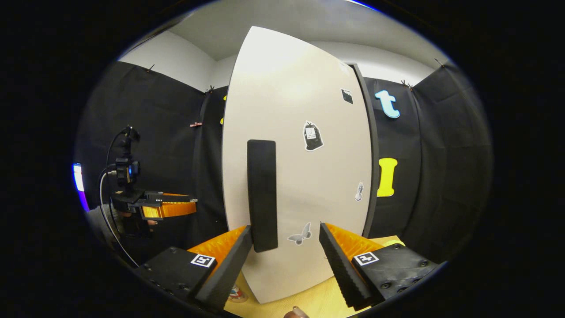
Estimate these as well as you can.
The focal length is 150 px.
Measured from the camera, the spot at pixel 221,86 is 1.102 metres away.
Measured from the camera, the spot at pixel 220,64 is 1.180 metres away.
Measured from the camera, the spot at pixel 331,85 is 0.239 metres away.
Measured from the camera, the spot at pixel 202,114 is 1.087 metres away.
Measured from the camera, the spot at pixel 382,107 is 0.801 metres away.
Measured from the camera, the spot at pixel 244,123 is 0.142 metres away.
